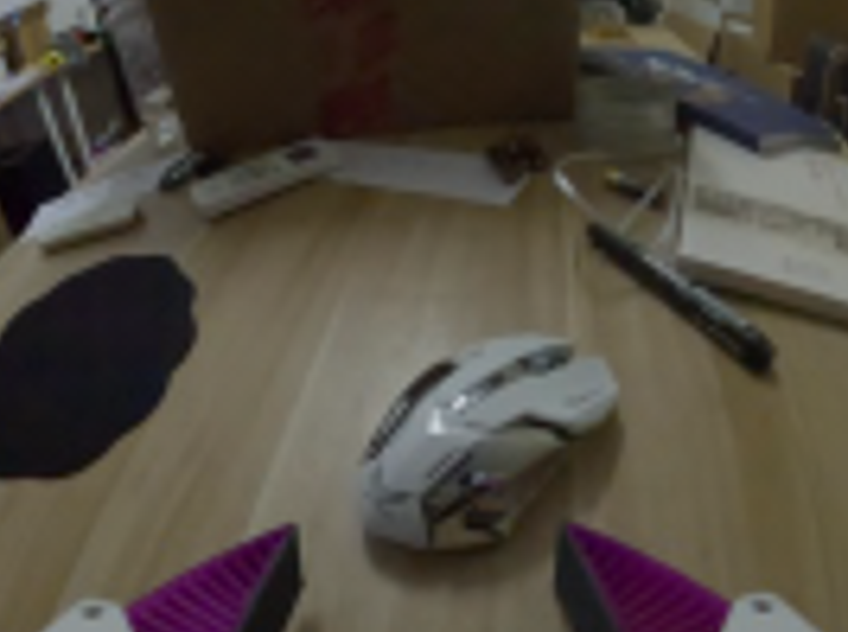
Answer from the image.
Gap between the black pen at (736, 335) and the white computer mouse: 8 cm
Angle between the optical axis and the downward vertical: 50°
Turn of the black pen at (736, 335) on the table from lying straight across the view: 62°
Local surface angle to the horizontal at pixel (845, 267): 1°
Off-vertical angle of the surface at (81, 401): 90°
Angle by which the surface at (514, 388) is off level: 13°
